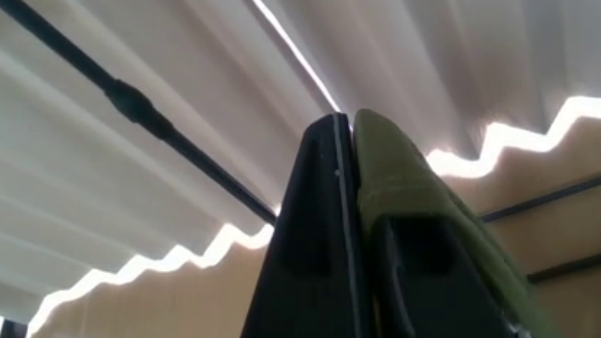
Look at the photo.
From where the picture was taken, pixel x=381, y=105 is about 40.6 in away.
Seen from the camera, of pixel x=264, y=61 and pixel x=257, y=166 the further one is pixel x=257, y=166.
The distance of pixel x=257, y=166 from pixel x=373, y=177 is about 40.6 in.
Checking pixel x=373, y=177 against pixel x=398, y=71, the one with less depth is pixel x=373, y=177.
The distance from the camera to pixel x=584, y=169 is 43.3 in.
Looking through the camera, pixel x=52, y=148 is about 41.1 in away.
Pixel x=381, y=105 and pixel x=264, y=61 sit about 11.3 in from each other.
